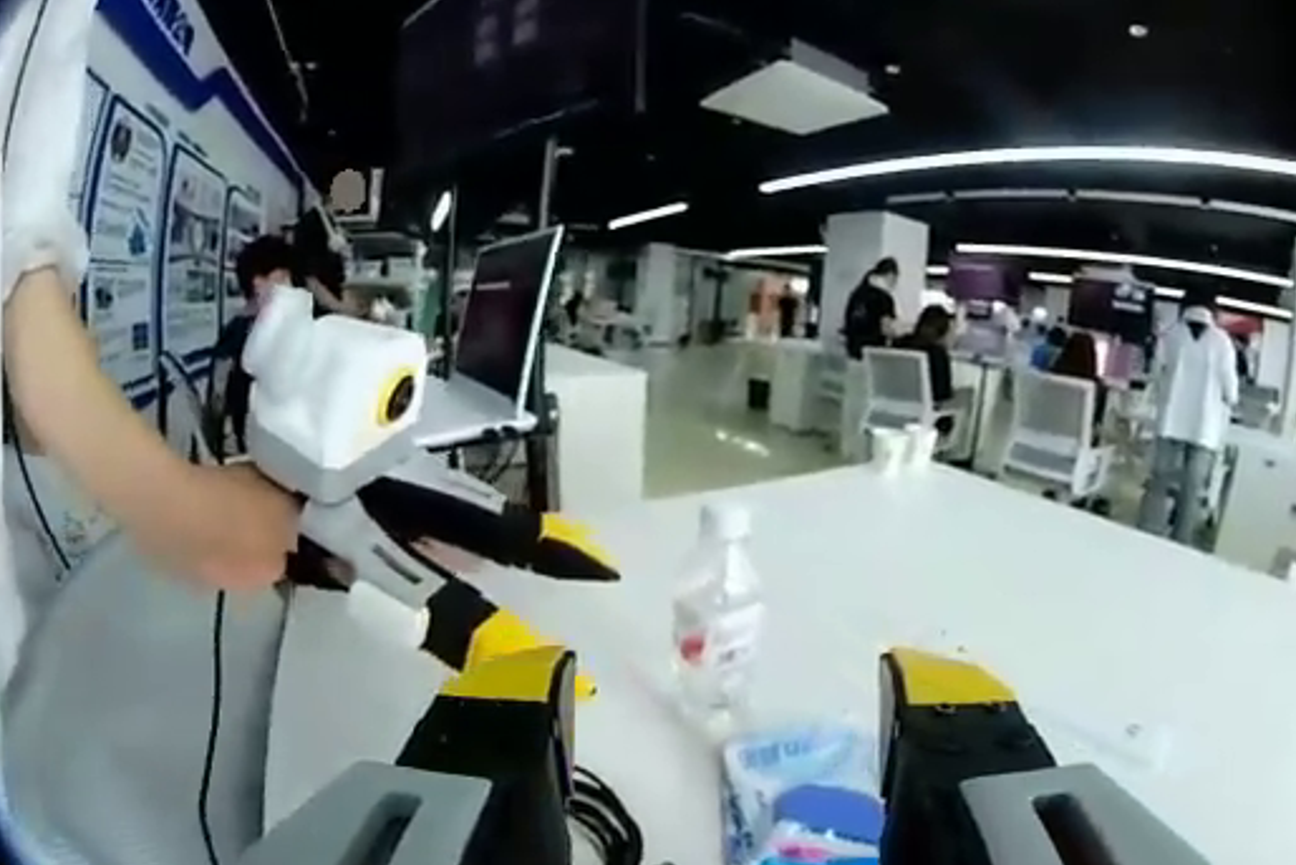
Quick check: width of the bottle (cm)? Digits only.
5.9
